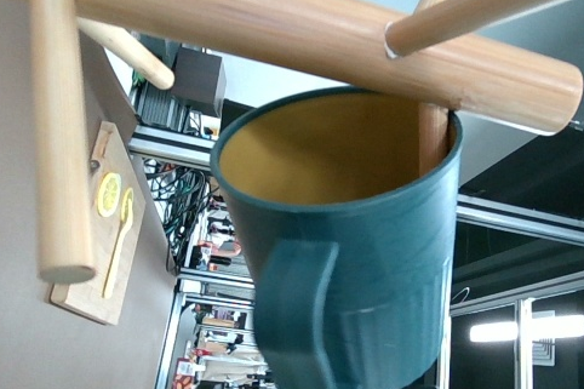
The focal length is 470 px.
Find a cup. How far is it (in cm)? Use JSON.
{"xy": [347, 234], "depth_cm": 13.2}
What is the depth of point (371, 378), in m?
0.170
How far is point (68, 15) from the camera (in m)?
0.121
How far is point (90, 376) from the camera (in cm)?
78.3
